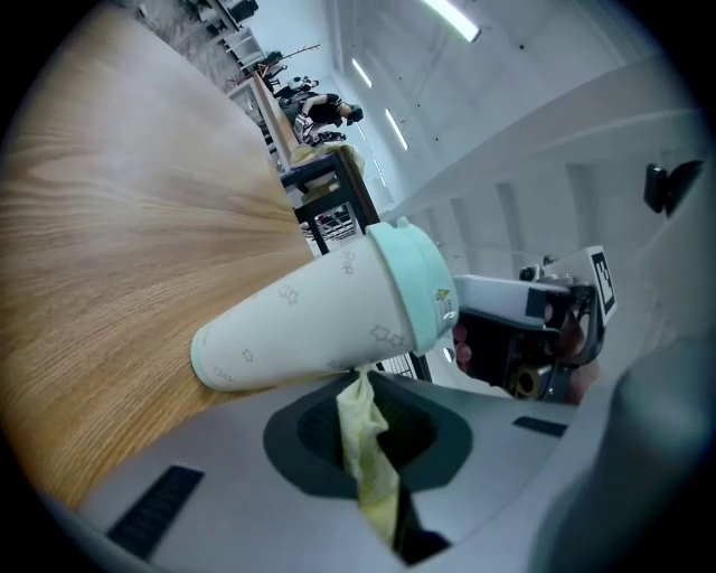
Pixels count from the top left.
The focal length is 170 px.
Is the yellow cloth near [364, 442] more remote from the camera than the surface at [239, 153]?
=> no
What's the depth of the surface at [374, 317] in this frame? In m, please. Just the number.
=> 0.075
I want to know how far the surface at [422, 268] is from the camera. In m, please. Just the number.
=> 0.073
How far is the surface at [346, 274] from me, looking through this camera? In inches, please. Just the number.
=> 3.1
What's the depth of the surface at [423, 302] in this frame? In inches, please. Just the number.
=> 2.8
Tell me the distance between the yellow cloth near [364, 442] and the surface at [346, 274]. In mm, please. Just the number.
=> 94
